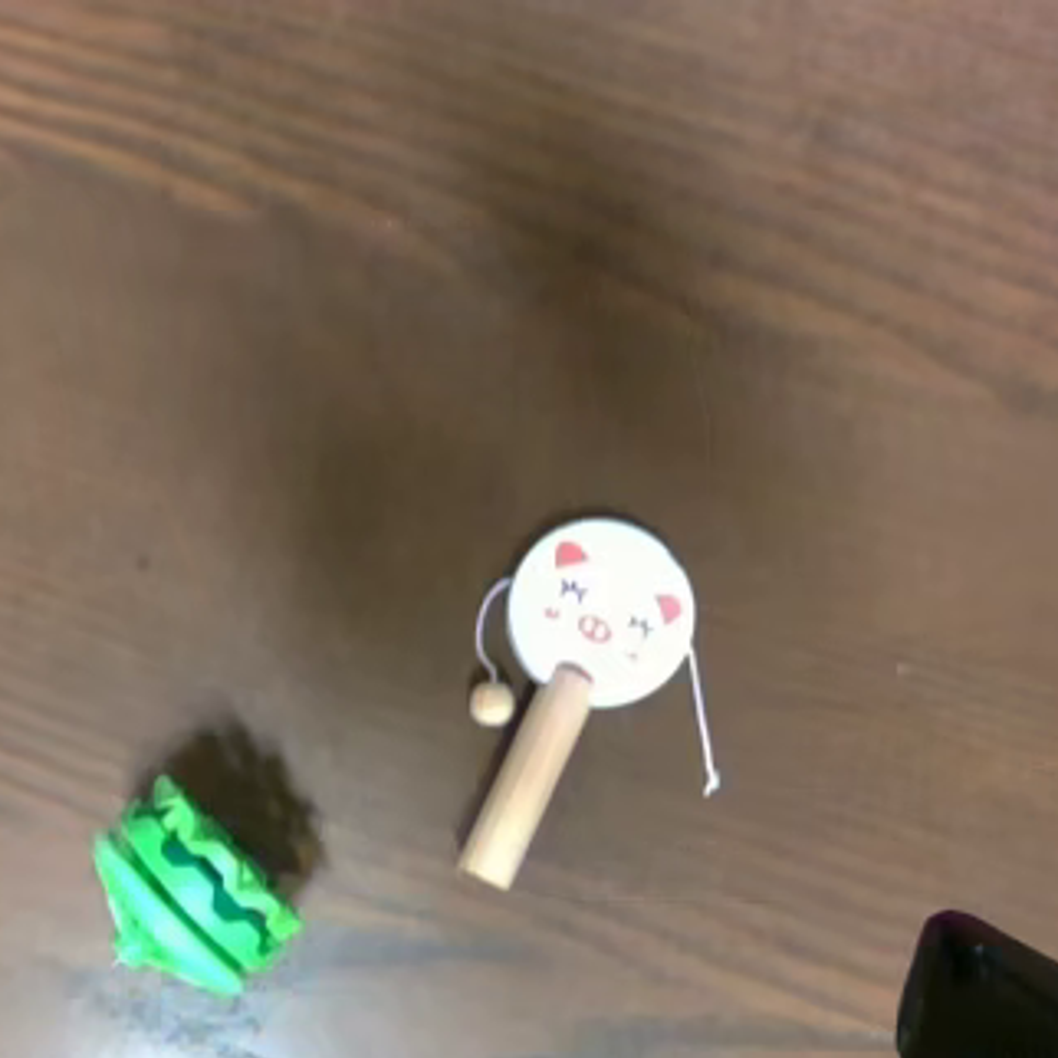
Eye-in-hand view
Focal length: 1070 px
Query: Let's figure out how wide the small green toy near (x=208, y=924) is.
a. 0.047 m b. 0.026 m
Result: a
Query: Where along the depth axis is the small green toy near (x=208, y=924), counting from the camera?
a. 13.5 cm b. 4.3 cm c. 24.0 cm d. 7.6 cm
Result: c
